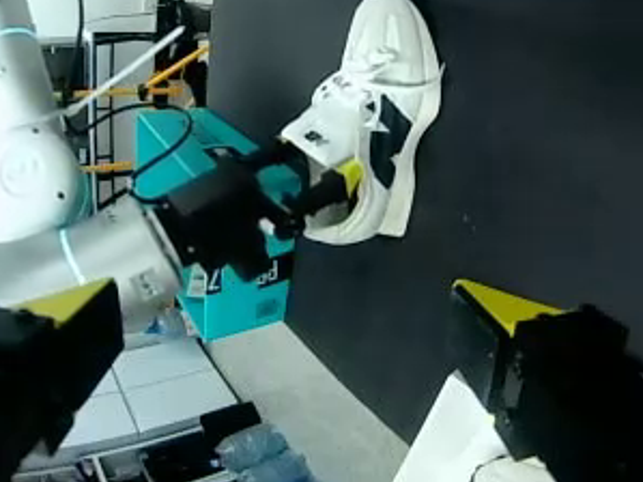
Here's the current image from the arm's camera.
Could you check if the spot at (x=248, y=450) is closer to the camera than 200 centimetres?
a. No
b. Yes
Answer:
a
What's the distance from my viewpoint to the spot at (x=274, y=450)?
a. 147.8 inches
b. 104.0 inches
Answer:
b
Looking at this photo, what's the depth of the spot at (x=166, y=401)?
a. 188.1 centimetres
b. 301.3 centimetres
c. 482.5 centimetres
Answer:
b
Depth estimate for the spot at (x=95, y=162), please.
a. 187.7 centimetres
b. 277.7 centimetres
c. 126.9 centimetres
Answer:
b
